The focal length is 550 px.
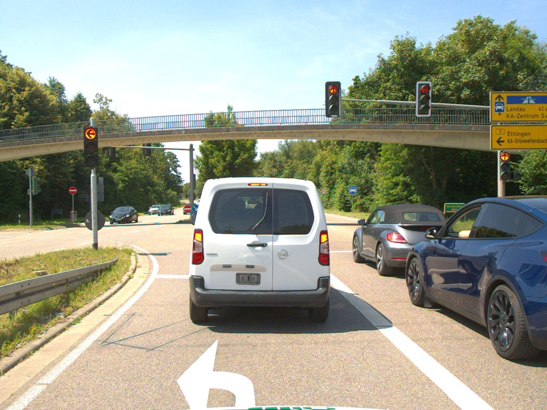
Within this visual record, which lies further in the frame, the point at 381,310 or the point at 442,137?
the point at 442,137

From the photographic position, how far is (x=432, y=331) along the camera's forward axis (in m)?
6.58

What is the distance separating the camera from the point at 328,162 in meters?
71.5

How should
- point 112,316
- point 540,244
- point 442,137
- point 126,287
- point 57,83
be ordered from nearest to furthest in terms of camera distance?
1. point 540,244
2. point 112,316
3. point 126,287
4. point 442,137
5. point 57,83

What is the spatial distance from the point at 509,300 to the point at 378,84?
35.8 m

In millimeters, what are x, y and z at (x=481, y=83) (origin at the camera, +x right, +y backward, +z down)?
(13972, -37313, -7784)

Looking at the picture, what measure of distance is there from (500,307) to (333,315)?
2155 mm

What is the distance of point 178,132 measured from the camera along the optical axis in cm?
3829

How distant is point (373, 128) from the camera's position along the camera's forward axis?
3533cm

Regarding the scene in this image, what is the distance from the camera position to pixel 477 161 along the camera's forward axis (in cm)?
4943

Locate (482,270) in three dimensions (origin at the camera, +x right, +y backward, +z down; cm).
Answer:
(234, -622, 70)

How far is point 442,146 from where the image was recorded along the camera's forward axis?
134 ft

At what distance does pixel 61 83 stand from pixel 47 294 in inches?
2904

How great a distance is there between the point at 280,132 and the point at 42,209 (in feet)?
115

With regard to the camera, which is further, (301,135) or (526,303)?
(301,135)

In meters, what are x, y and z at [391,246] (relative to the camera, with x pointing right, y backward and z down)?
(2.46, -11.53, 0.81)

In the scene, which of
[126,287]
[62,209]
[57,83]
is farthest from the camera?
[57,83]

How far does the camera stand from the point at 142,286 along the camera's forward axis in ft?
32.0

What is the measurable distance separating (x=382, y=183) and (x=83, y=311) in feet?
139

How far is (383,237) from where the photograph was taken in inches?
461

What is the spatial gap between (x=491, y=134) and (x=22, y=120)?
48.3 metres

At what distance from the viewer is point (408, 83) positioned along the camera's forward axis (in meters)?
39.8

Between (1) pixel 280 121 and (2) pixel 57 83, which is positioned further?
(2) pixel 57 83
